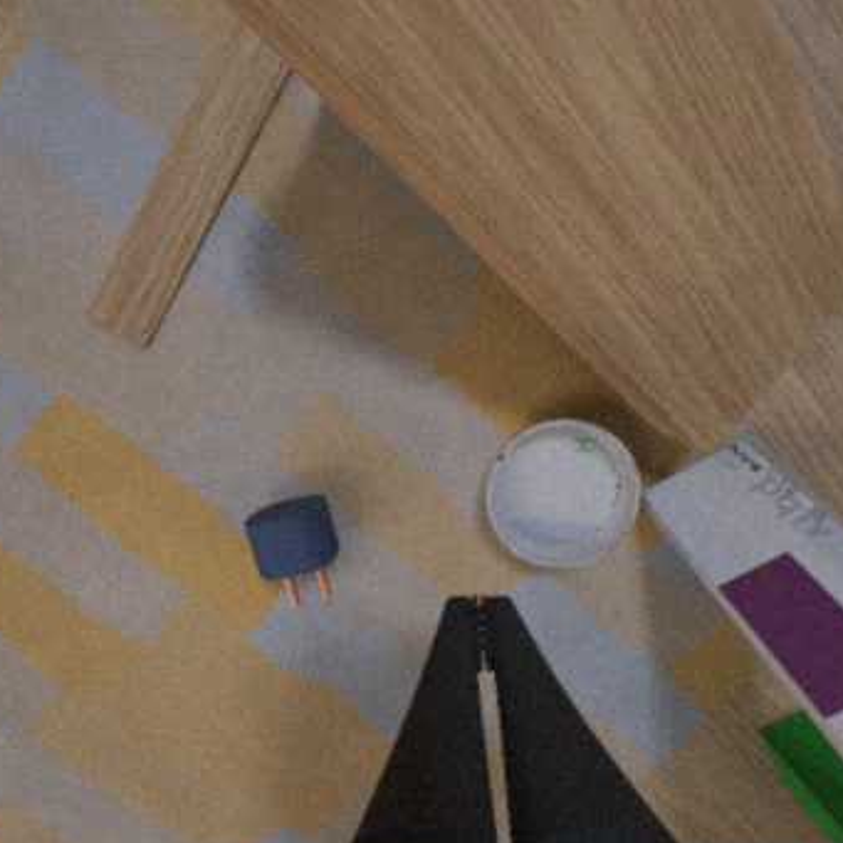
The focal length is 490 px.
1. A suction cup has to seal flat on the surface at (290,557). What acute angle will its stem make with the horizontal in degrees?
89
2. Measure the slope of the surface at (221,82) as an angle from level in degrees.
0
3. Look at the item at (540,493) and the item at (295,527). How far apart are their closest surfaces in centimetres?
6.0
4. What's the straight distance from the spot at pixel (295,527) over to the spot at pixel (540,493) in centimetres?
9.5
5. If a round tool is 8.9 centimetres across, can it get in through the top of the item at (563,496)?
no
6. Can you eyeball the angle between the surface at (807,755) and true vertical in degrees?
0
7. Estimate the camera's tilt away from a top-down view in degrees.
9
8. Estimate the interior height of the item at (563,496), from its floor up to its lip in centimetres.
1.2
